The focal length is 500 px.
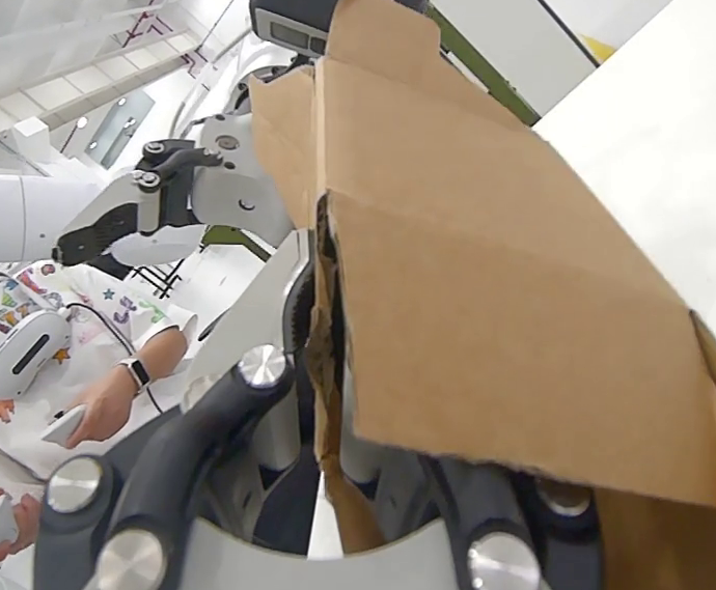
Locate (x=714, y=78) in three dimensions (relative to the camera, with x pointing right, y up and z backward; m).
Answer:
(0.269, 0.161, -0.344)

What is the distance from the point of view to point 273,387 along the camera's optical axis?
8.2 centimetres

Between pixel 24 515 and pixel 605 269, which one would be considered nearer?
pixel 605 269

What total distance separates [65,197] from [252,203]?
331 millimetres

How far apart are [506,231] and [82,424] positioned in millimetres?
847

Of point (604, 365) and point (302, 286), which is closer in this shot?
point (604, 365)

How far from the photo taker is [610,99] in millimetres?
442

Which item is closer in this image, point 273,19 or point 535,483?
point 535,483

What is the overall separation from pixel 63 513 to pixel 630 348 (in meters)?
0.083

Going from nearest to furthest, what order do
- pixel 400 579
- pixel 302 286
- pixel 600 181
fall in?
pixel 400 579, pixel 302 286, pixel 600 181

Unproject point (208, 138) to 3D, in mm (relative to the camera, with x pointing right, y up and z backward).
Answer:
(-76, 80, -243)

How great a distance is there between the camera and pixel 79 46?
503.6 cm

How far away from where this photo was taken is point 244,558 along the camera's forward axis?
65 millimetres

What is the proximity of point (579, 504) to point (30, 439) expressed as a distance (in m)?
0.887

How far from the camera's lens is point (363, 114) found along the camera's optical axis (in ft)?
0.339

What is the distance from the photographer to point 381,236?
78 mm

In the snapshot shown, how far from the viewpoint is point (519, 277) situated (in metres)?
0.078

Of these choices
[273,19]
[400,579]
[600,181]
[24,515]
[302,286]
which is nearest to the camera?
[400,579]

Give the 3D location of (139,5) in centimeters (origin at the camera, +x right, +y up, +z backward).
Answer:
(-264.6, 347.3, -543.5)

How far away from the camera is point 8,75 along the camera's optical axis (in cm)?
455.5

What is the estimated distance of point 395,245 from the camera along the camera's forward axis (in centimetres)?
7.7

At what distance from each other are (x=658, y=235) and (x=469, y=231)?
30.0 cm

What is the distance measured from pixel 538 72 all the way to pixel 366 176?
1.331 metres
